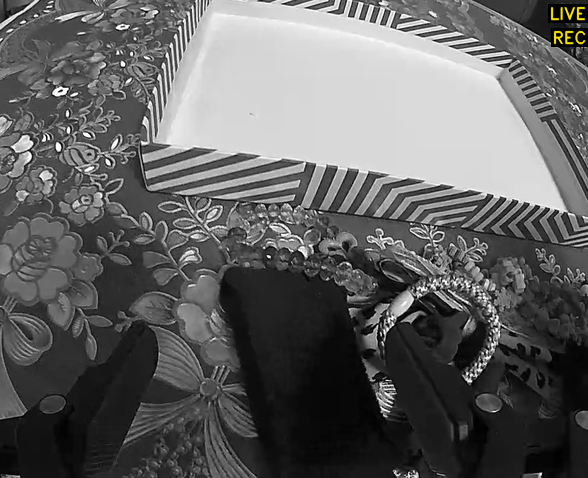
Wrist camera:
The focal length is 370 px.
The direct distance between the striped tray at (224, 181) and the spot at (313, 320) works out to 8.0 centimetres.
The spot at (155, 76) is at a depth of 24.0 centimetres.
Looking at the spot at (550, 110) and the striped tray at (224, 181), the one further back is the spot at (550, 110).
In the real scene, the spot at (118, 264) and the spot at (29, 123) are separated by 13.5 centimetres, point to point.
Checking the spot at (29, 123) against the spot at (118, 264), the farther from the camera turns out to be the spot at (29, 123).
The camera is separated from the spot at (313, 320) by 13.9 centimetres.
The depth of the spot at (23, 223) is 16.1 centimetres.
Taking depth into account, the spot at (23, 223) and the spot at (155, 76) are 14.2 centimetres apart.
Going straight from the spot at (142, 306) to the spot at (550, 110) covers 37.2 centimetres.
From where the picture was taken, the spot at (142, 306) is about 15.6 centimetres away.
